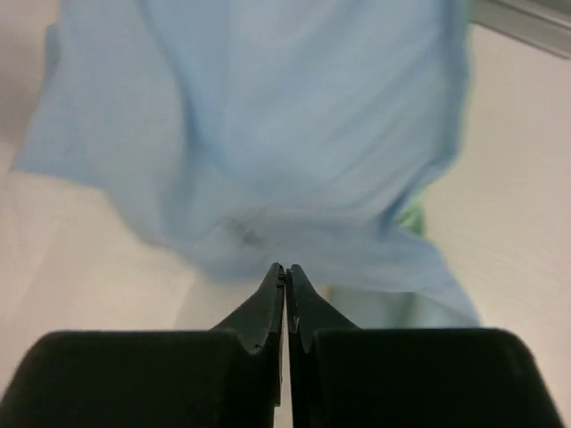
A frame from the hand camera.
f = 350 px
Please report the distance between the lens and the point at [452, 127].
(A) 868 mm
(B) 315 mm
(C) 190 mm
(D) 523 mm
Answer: (B) 315 mm
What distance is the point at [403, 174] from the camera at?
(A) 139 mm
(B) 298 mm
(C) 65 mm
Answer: (B) 298 mm
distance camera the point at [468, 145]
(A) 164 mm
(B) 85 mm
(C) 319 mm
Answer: (C) 319 mm
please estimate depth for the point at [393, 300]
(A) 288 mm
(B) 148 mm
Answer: (A) 288 mm
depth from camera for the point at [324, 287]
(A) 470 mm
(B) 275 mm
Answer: (B) 275 mm
